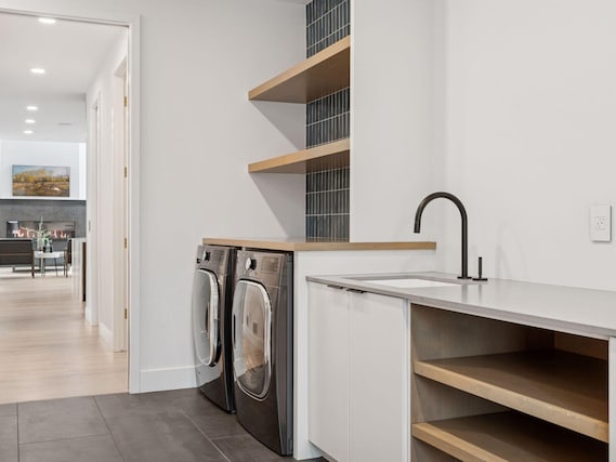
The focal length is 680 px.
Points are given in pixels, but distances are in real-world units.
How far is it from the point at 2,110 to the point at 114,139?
4.42 meters

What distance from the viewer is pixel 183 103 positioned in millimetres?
3978

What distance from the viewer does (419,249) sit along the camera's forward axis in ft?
10.1

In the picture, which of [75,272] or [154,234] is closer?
[154,234]

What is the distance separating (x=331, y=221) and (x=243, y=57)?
3.73ft

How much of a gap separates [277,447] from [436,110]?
64.8 inches

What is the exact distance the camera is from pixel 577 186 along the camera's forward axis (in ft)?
7.59

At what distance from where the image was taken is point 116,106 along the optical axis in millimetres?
5437

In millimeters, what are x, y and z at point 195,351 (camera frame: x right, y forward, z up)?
(-636, 3842, -678)

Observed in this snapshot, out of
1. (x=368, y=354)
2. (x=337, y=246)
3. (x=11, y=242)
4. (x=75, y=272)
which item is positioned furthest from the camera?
(x=11, y=242)

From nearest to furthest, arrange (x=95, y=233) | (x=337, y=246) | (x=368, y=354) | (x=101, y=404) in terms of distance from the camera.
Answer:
(x=368, y=354) → (x=337, y=246) → (x=101, y=404) → (x=95, y=233)

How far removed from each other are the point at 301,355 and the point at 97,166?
4.53 metres

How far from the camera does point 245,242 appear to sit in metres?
3.24

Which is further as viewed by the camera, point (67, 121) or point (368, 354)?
point (67, 121)

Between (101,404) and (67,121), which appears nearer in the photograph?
(101,404)

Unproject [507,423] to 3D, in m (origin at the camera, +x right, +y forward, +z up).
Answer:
(0.62, 2.12, -0.60)

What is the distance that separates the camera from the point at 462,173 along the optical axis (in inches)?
116

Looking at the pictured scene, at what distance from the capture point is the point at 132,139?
3.84 metres

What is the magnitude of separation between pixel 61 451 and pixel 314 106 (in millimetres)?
2439

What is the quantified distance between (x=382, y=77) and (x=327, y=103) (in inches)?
41.1

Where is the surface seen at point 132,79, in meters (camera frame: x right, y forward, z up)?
(-0.99, 3.84, 0.86)

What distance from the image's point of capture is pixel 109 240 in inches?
227

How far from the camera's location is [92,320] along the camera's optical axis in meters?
6.62
